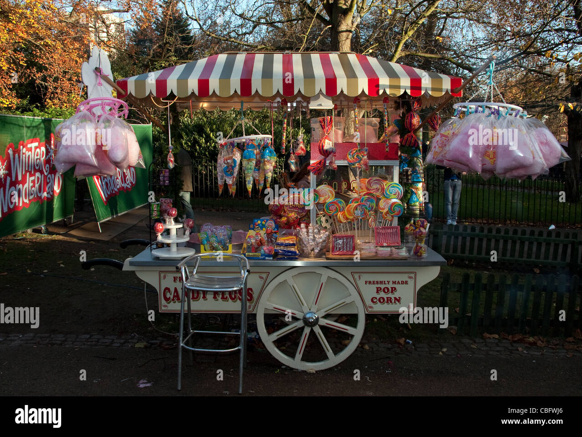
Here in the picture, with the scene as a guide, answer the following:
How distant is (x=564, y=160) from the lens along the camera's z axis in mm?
4215

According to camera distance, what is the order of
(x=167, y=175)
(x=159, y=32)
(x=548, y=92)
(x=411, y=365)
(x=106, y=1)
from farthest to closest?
1. (x=159, y=32)
2. (x=106, y=1)
3. (x=548, y=92)
4. (x=167, y=175)
5. (x=411, y=365)

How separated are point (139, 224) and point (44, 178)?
9.22ft

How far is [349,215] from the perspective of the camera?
436 cm

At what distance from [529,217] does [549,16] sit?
5081mm

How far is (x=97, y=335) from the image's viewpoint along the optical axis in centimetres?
482

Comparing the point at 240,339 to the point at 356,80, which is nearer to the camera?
the point at 240,339

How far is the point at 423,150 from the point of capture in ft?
43.4

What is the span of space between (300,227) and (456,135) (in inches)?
66.5

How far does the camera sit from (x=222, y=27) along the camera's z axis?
45.7 ft

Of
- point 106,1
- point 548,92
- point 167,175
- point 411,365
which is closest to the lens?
point 411,365

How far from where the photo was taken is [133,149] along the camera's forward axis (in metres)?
4.38

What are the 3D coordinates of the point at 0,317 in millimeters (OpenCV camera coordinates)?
(-3327, 1138, 5114)

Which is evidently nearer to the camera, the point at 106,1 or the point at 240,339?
the point at 240,339

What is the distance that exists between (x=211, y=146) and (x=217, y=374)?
11.6 m

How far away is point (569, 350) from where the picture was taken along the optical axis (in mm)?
4654

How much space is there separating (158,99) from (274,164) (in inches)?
61.4

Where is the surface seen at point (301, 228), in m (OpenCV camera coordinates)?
(0.10, 0.10, 4.35)

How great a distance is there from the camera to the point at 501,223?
11698 millimetres

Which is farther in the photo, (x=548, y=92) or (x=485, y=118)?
(x=548, y=92)

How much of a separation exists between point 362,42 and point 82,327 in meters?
12.7

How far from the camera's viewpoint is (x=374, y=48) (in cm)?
1347

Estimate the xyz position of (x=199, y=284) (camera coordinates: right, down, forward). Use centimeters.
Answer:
(-77, 55, 374)
